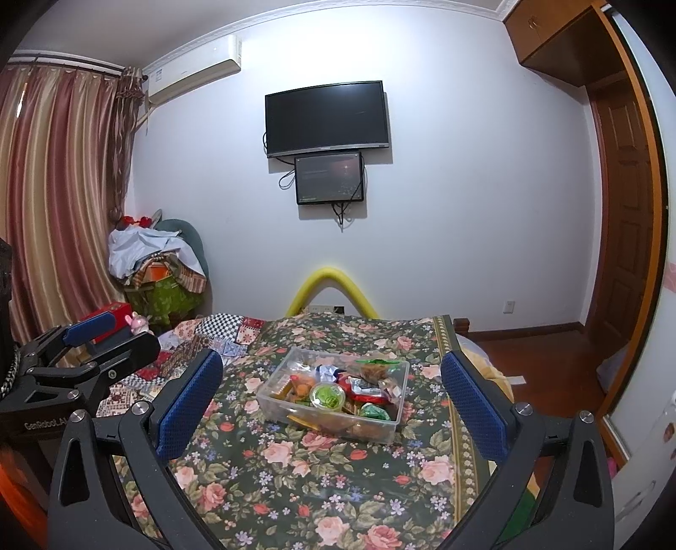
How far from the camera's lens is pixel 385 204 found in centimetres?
146.9

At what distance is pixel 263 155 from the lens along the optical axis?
1490mm

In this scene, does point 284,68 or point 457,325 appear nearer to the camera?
point 457,325

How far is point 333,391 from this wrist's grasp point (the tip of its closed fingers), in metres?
0.318

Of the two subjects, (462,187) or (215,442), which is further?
(462,187)

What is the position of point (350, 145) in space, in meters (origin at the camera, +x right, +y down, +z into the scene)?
(0.112, -0.760, 1.331)

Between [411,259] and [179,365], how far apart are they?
136.1 centimetres

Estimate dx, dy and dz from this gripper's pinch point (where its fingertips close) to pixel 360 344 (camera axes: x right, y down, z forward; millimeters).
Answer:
(87, 150, 618)

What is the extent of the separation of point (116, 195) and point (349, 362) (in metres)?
2.145

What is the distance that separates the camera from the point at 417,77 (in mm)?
1178

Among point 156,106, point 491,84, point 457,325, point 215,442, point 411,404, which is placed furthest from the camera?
point 156,106

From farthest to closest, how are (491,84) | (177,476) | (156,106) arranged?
(156,106) > (491,84) > (177,476)

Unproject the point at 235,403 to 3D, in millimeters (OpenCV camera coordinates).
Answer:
(-204, 263, 492)

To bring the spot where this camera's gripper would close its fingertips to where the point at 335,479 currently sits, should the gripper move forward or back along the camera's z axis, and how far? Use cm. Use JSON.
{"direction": "forward", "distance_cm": 18.0}

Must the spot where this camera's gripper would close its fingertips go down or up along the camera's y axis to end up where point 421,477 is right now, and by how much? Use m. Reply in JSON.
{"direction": "down", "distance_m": 0.256}

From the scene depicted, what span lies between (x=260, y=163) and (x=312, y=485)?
1.653 m

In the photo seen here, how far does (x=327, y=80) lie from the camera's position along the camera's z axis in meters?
1.276

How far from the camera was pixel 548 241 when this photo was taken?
1.333 meters

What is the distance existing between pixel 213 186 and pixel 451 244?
1.616 meters

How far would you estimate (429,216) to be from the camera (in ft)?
4.751

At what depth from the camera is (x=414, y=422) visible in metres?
0.410

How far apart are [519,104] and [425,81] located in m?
0.678

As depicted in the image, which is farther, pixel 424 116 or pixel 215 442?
pixel 424 116

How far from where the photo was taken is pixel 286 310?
1.782m

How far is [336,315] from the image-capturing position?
3.143 ft

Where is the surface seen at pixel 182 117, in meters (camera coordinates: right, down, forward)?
(-1.134, -1.248, 1.474)

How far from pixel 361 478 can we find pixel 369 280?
1365mm
